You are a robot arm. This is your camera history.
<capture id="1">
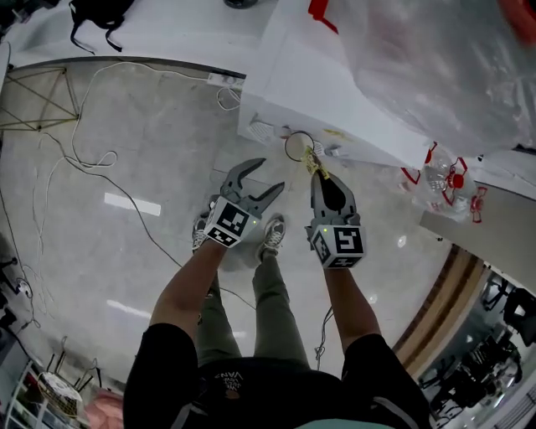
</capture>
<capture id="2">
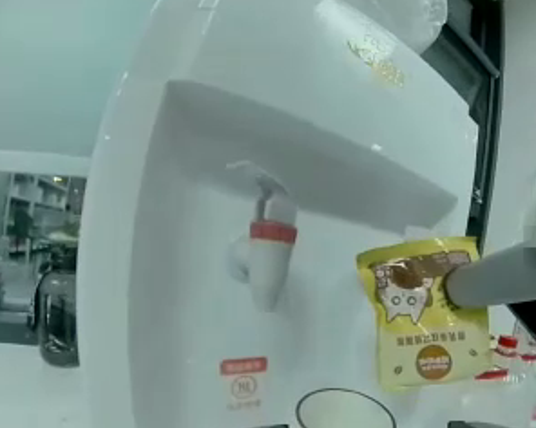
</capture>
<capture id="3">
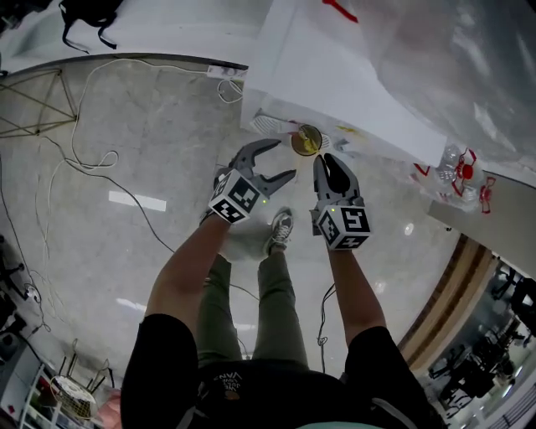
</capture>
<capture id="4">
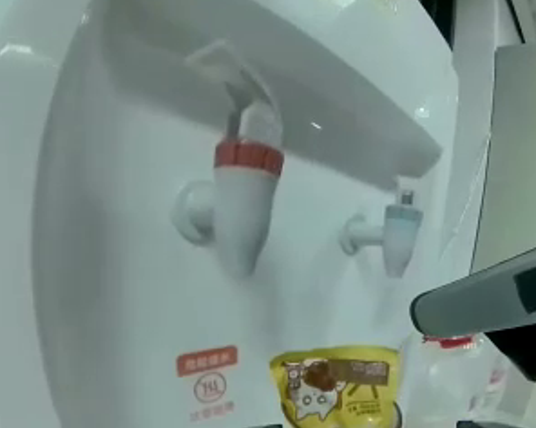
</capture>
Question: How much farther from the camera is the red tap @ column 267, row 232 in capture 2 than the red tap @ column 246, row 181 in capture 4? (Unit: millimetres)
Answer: 41 millimeters

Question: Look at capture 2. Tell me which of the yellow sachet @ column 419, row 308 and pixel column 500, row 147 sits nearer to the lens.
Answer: the yellow sachet @ column 419, row 308

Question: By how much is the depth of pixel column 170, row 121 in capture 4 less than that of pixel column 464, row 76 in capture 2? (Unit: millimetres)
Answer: 1162 millimeters

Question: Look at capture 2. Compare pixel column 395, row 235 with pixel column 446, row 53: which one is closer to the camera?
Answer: pixel column 395, row 235

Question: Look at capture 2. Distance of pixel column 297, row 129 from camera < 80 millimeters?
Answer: no

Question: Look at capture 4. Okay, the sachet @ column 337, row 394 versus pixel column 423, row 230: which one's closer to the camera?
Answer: the sachet @ column 337, row 394

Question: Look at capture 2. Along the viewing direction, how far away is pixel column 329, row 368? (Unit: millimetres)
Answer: ~208 millimeters

